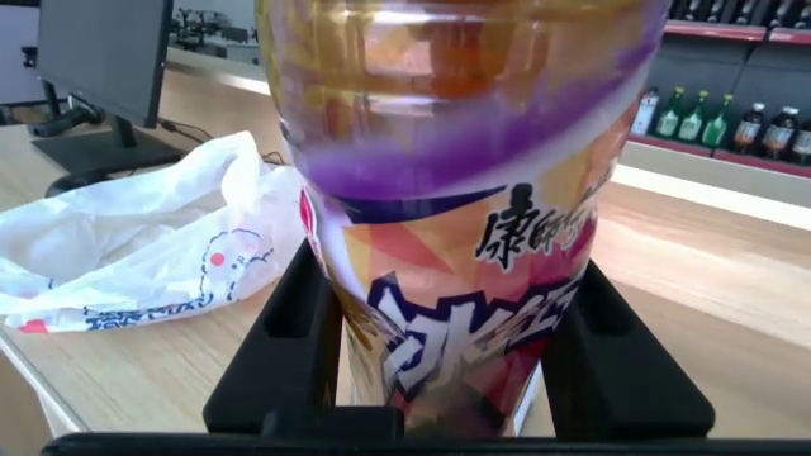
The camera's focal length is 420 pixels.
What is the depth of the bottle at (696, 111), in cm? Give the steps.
Real size: about 19.8 cm
Edges: (685, 140), (705, 90)
Size in pixels = sqrt((705 - 685)^2 + (140 - 90)^2) = 54 px
Depth = focal length * real size / size in pixels = 420 * 19.8 / 54 = 154.0 cm
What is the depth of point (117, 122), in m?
0.775
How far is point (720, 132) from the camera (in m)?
1.588
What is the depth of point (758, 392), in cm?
38.4
